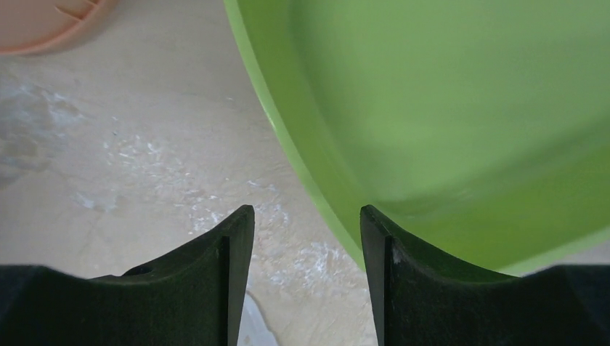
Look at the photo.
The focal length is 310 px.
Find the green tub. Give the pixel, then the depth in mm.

(x=432, y=108), 253 mm

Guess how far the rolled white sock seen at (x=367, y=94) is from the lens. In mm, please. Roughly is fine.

Can't see any rolled white sock.

